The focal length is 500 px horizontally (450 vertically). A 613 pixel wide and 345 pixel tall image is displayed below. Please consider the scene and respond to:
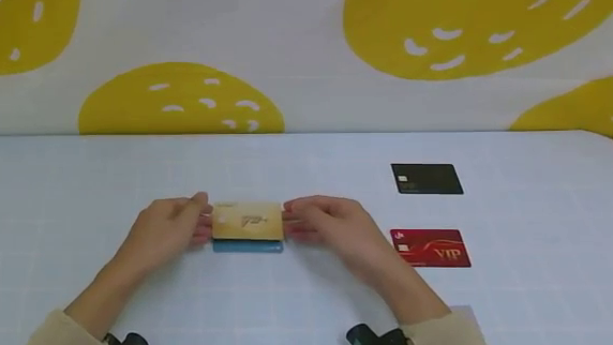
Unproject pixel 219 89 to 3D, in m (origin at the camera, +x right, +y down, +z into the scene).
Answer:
(-0.115, -0.124, 0.659)

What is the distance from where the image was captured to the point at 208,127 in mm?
723

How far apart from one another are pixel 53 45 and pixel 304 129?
38.8 centimetres

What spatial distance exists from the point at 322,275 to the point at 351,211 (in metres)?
0.11

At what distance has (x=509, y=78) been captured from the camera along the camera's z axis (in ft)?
2.36

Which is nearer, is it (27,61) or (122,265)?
(122,265)

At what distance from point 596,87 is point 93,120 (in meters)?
0.68

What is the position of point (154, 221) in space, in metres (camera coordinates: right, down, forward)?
(-0.156, 0.059, 0.503)

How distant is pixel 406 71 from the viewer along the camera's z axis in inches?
26.72

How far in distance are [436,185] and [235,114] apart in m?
0.29

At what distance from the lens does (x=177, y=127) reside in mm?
722

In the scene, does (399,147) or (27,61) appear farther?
(399,147)

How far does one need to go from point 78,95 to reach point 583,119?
2.343 feet

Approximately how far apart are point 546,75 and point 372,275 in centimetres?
39.2

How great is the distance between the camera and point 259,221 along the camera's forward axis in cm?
62.8

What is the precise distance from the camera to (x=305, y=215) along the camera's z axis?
0.58m

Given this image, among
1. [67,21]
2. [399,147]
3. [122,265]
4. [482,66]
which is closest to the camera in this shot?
[122,265]

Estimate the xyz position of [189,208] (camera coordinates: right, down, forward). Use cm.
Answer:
(-12.4, 4.4, 52.5)

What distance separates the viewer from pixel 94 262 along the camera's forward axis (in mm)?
576

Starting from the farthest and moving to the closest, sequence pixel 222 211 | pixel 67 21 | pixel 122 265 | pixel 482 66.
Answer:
pixel 482 66 → pixel 222 211 → pixel 67 21 → pixel 122 265

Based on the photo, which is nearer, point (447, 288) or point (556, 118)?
point (447, 288)

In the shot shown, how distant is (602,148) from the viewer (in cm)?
83.3

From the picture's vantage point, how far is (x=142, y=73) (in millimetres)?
611
